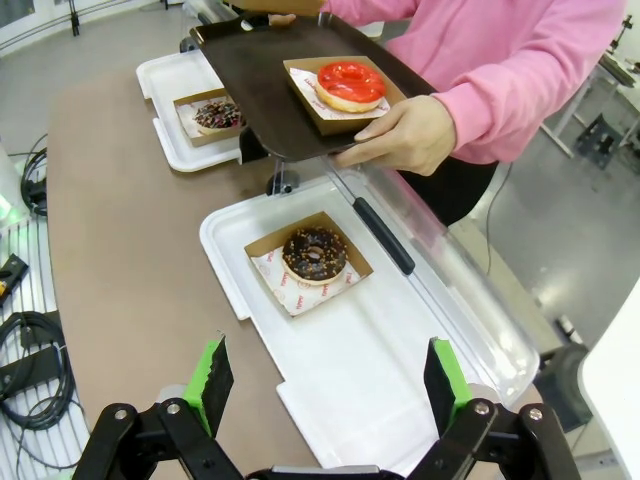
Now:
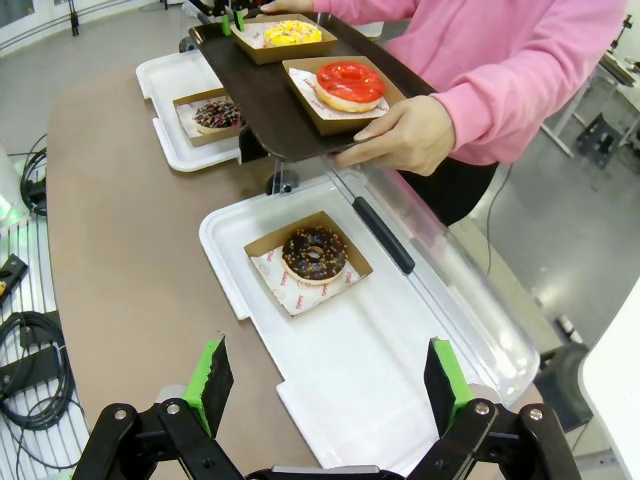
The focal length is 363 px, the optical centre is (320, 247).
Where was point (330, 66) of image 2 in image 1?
[331, 66]
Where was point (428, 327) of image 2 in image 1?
[428, 327]
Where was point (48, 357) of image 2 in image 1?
[48, 357]
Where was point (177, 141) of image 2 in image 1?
[177, 141]
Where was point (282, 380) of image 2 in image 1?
[282, 380]
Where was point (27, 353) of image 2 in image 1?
[27, 353]
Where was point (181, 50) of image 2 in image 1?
[182, 50]
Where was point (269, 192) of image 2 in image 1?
[269, 192]
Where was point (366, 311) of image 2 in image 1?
[366, 311]
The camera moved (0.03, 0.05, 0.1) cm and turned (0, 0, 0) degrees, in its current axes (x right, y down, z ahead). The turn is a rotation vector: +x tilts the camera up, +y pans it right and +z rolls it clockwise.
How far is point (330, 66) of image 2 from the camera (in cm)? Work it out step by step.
Match in image 1: (331, 66)
Lens distortion: too large to triangulate
Depth by eye ≈ 43.6 cm
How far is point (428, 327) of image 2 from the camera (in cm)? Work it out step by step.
Match in image 1: (428, 327)
Lens distortion: small
Corrected for the turn = (428, 327) rotated by (0, 0, 0) degrees = (428, 327)
Parallax in x = 428 − 428 = 0 px, too small to triangulate
Depth by eye ≈ 50.8 cm
